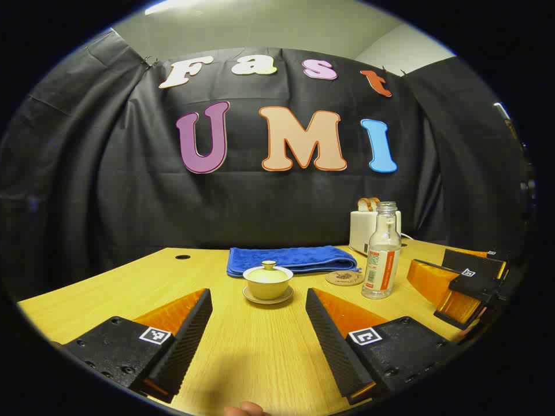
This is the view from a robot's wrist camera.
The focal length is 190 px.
[request] Compared with the spot at pixel <251, 156>, is the table at <122, 289> closer to the camera?
A) Yes B) No
[reply] A)
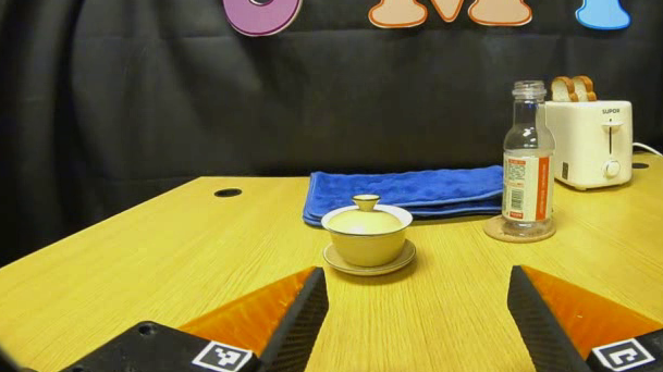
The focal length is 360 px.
[request] Compared with the lidded teacup at <367, 236>, is the spot at pixel <146, 17> closer to the camera?
A) No B) Yes
[reply] A)
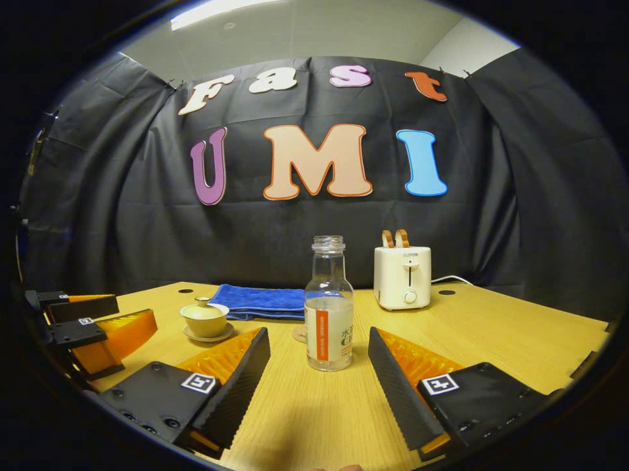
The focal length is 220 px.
[request] Compared with the teacup at <204, 318>, is the white toaster at <402, 277> closer to the camera?
A) No B) Yes
[reply] A)
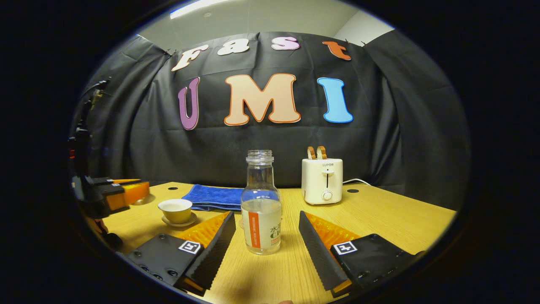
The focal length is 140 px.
[request] Compared with the spot at pixel <338, 213>, is the white toaster at <322, 180> closer to the camera?
A) No B) Yes
[reply] A)
